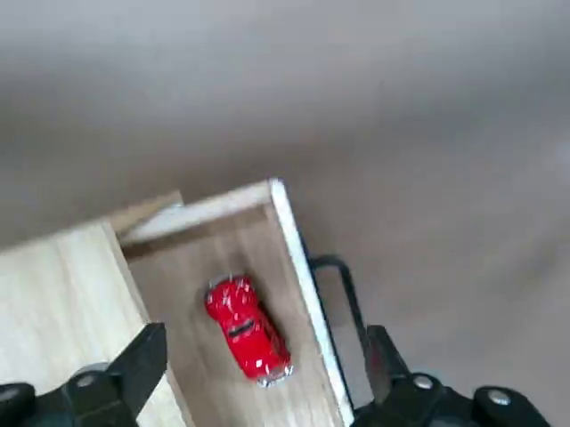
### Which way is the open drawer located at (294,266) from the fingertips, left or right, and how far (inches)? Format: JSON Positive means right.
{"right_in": 0.5}

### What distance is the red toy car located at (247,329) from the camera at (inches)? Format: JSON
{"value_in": 12.6}

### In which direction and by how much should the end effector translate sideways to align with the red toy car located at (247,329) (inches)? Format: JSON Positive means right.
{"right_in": -1.2}

